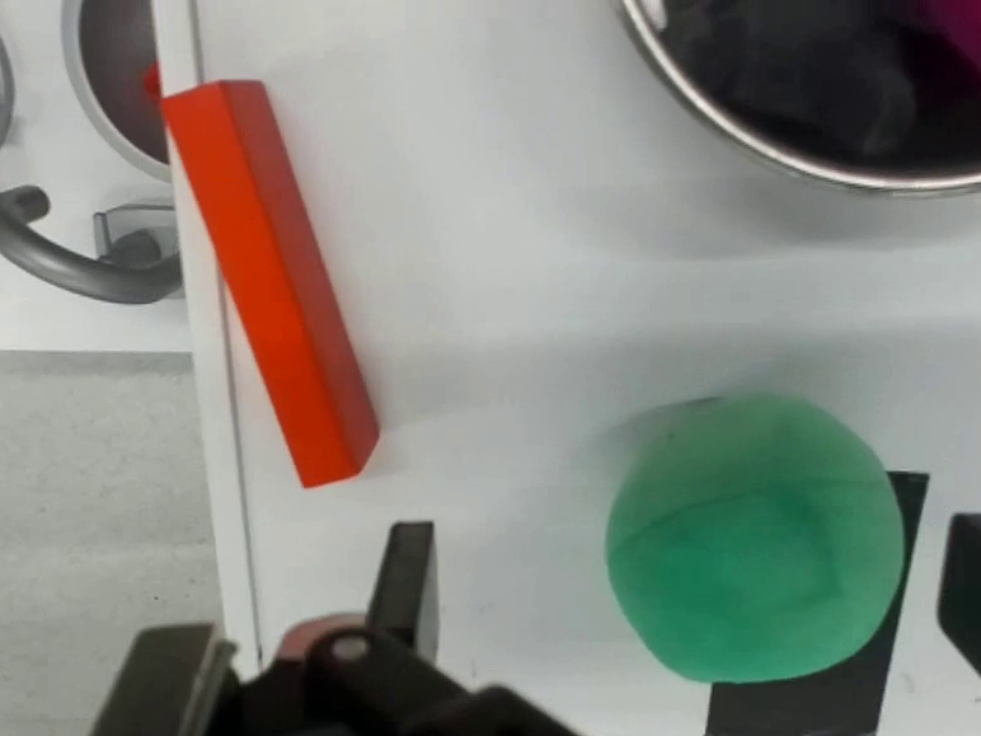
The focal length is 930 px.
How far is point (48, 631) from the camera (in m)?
1.207
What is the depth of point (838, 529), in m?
0.189
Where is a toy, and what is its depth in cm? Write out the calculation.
Location: (755, 609)
Edges: (606, 556), (903, 519)
Size in the image = √((903 − 606)² + (556 − 519)²) = 299 px
Actual size ≈ 6.5 cm
Distance = focal length × actual size / size in the image = 930 × 6.5 / 299 = 20.2 cm
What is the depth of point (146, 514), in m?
1.144
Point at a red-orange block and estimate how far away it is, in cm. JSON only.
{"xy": [272, 282], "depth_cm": 20.2}
